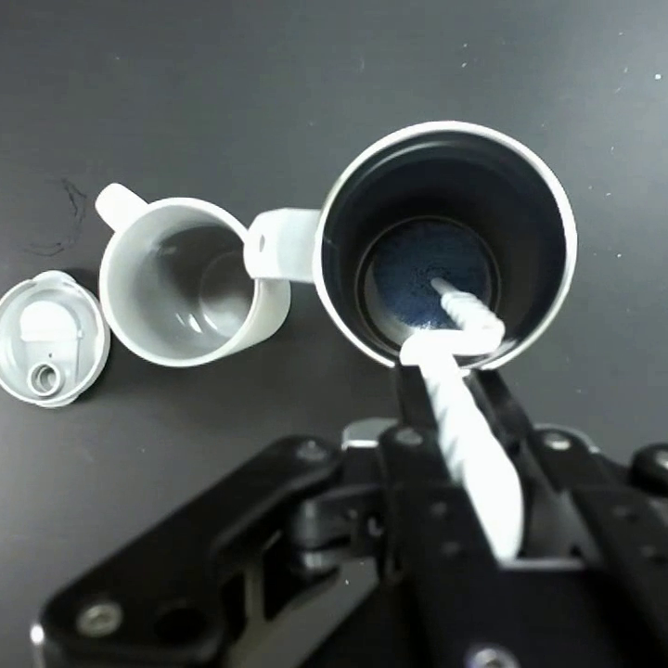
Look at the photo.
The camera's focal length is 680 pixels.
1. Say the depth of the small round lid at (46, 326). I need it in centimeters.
approx. 47.5 cm
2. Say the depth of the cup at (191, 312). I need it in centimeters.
approx. 45.3 cm
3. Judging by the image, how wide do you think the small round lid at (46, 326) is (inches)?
approx. 3.5 in
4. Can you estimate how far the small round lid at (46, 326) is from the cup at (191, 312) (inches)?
approx. 4.2 in
